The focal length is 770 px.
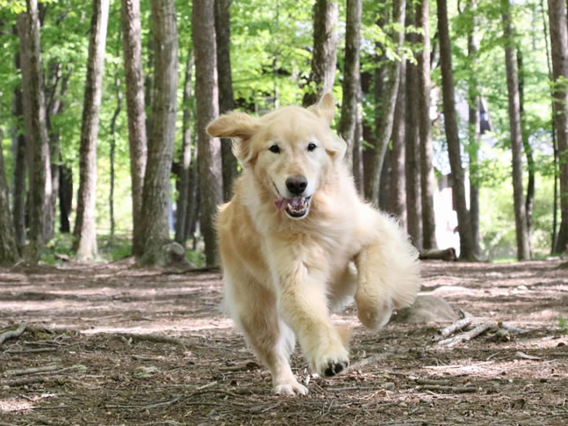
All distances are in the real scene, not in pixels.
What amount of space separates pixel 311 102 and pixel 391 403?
8.19 meters

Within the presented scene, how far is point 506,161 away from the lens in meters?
43.6

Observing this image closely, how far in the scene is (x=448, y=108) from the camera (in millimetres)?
20677

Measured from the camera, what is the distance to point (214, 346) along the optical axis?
7276 mm

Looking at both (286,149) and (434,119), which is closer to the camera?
(286,149)

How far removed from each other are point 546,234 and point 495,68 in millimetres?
15154

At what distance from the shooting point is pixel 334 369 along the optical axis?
3870 mm

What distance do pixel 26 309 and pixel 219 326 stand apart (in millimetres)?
2985

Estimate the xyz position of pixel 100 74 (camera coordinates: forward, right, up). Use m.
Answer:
(20.55, -4.84, 3.66)

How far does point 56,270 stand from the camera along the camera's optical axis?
57.1 ft

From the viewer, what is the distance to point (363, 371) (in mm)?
5582

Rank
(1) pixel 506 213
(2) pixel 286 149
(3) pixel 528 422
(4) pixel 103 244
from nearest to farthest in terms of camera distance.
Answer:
(3) pixel 528 422 → (2) pixel 286 149 → (4) pixel 103 244 → (1) pixel 506 213

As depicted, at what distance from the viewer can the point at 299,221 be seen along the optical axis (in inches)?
183

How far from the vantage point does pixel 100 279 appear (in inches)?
612

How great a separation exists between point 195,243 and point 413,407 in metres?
26.2

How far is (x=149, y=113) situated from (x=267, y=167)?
23687 millimetres

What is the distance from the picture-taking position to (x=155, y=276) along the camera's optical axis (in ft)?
52.2

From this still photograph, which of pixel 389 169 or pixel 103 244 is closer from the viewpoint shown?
pixel 389 169

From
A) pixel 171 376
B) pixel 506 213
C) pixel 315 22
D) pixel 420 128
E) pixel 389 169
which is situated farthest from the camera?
pixel 506 213

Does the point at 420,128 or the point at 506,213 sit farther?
the point at 506,213

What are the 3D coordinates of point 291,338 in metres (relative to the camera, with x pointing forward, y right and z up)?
(5.44, 0.06, -0.89)

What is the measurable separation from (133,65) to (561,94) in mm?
10611

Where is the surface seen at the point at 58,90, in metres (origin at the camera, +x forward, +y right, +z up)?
(35.68, -10.30, 5.62)
